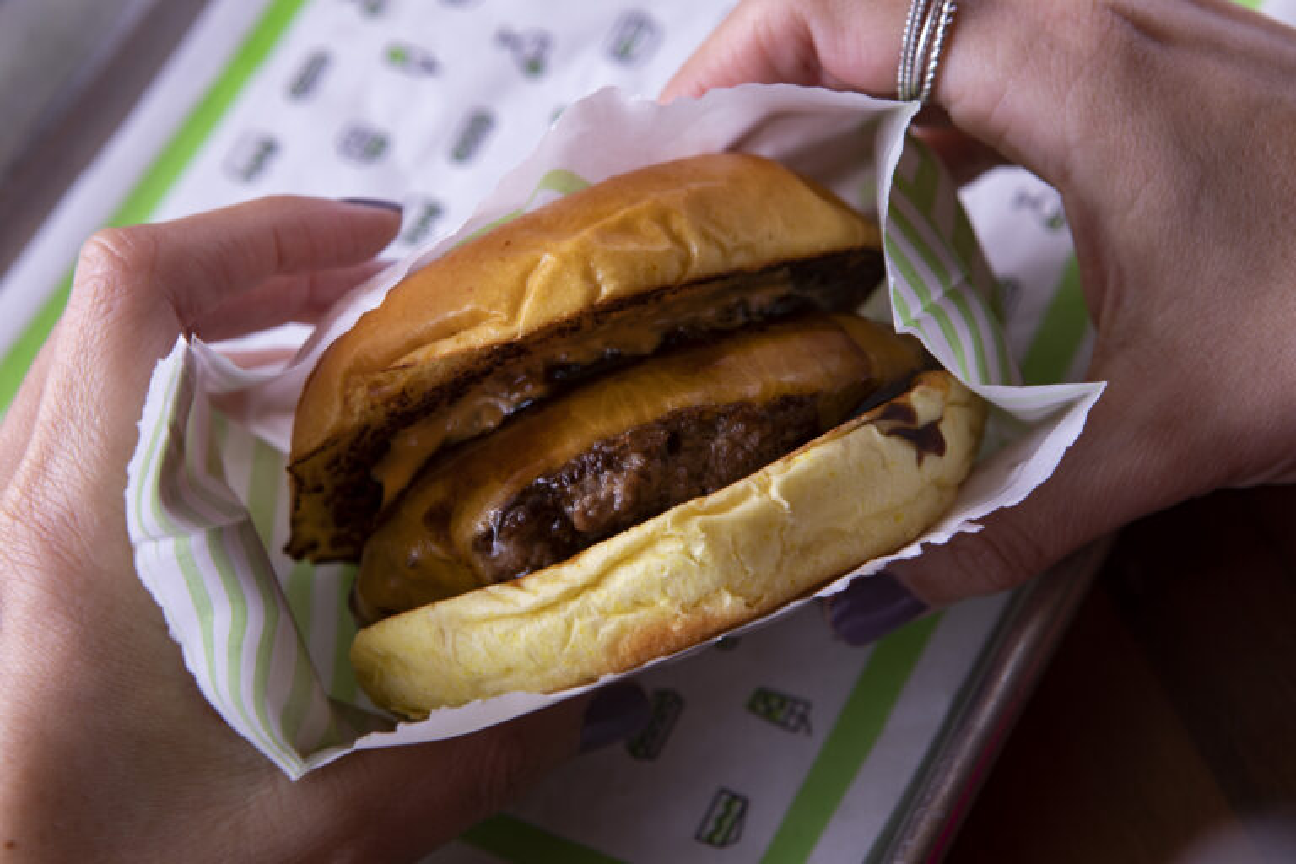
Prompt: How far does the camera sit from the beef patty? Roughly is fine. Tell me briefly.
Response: 0.24 m.

